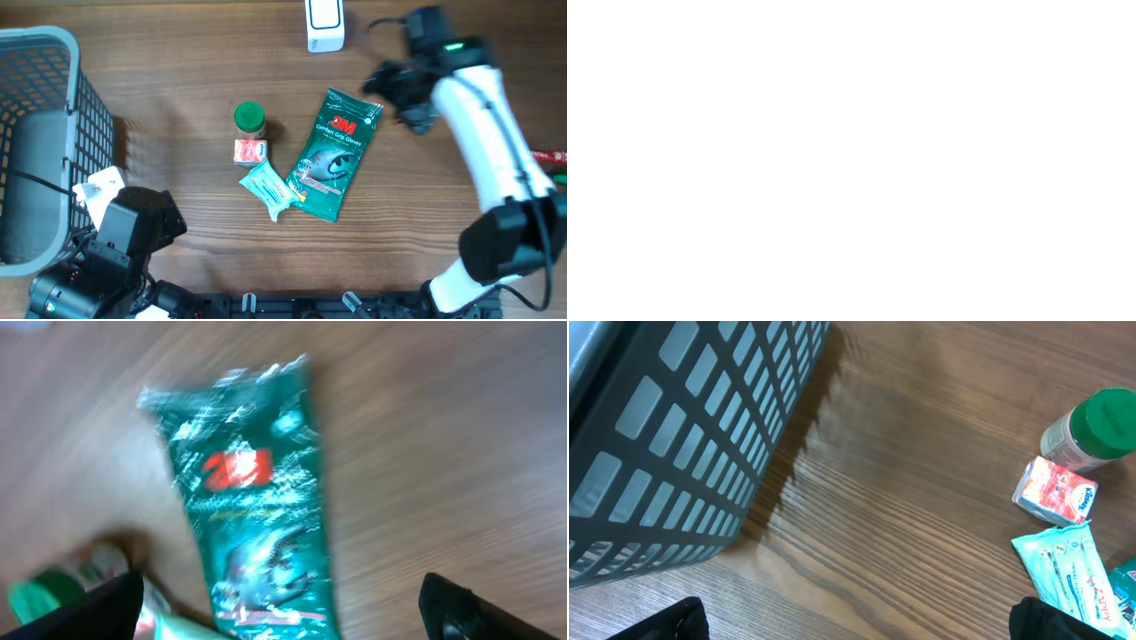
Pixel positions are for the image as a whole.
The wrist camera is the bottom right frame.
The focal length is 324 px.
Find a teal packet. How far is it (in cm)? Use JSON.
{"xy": [1070, 569], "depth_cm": 32.4}
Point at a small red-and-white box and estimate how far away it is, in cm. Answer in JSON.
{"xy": [1054, 491], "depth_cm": 34.5}
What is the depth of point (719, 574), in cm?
35.2
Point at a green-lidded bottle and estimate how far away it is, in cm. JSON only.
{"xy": [1100, 423], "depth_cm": 30.1}
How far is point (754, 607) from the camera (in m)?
0.344
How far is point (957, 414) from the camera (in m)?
0.396
